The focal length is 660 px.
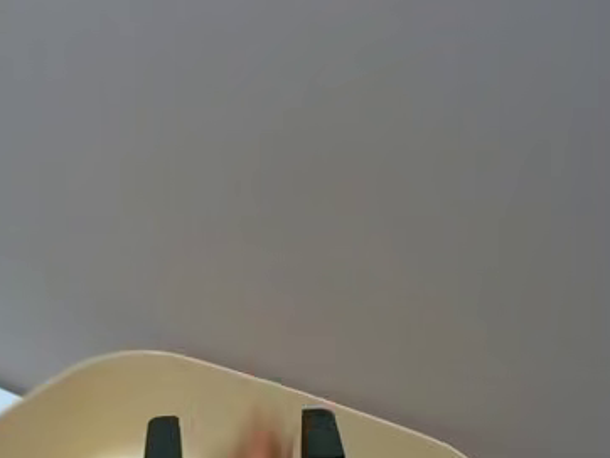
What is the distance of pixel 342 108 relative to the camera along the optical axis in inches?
12.77

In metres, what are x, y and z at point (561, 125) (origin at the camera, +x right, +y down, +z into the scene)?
(0.106, -0.042, 0.294)

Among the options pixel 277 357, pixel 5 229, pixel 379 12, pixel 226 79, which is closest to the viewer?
pixel 379 12

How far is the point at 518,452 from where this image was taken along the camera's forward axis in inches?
13.37

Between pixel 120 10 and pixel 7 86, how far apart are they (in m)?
0.095

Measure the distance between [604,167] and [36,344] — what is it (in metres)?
0.365

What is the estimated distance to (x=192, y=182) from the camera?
36.5 cm

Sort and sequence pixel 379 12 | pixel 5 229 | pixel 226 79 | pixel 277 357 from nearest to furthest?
pixel 379 12, pixel 226 79, pixel 277 357, pixel 5 229

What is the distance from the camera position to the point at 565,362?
0.320m

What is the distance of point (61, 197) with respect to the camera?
1.315 feet

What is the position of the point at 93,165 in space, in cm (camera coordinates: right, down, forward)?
(-12.5, -3.7, 38.6)

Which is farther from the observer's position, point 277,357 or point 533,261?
point 277,357

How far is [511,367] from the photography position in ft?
1.080

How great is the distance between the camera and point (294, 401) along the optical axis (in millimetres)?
363

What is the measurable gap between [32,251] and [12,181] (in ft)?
0.157

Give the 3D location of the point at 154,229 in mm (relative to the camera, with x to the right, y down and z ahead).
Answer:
(-89, 1, 383)

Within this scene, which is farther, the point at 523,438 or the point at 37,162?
the point at 37,162

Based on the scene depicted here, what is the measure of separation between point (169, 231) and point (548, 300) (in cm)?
20.3

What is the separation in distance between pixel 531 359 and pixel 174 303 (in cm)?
19.9

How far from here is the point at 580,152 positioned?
0.966 ft

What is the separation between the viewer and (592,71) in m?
0.285

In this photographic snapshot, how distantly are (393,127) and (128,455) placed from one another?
0.837 ft

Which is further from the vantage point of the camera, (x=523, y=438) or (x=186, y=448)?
(x=186, y=448)
